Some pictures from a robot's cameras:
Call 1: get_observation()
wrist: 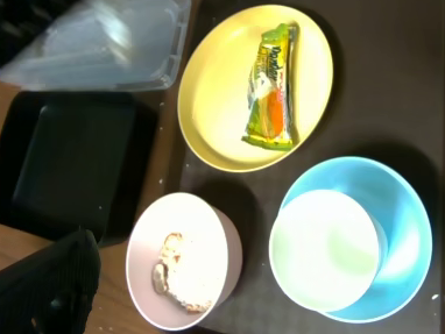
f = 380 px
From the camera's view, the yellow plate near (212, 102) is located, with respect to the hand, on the left.
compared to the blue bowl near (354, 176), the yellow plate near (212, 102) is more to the left in this shot.
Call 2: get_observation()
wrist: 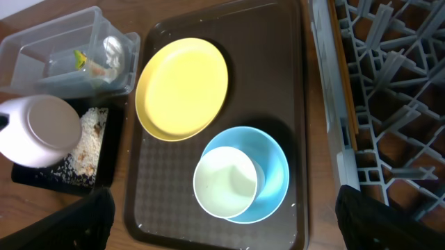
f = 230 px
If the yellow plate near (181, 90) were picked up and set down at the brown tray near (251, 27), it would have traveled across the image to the right.
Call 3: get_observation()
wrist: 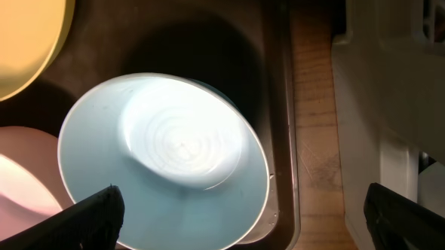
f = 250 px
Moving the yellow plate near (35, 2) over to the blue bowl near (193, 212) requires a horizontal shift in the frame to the right.
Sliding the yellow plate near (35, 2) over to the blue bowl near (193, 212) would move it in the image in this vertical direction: down.
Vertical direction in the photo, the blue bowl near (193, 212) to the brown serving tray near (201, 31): up.
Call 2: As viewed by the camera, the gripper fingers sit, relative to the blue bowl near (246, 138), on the left.
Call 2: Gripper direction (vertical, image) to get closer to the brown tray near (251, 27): up.
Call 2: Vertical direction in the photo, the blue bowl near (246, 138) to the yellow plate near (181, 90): up.
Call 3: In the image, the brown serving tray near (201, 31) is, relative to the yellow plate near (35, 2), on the right.
